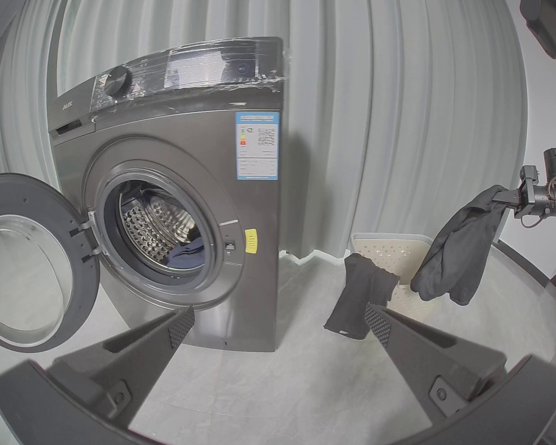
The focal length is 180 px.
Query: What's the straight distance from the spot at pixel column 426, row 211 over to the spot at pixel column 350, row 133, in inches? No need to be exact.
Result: Best guess: 29 in.
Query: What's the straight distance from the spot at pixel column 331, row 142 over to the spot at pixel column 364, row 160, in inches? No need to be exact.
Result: Best guess: 8 in.
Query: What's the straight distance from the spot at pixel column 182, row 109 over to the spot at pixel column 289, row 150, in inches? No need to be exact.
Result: Best guess: 27 in.
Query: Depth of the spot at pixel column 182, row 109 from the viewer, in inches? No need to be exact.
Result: Approximately 10 in.
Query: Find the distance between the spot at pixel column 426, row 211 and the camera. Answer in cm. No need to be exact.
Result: That's 97 cm.
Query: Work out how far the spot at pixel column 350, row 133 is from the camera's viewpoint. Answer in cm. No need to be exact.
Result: 79 cm from the camera.
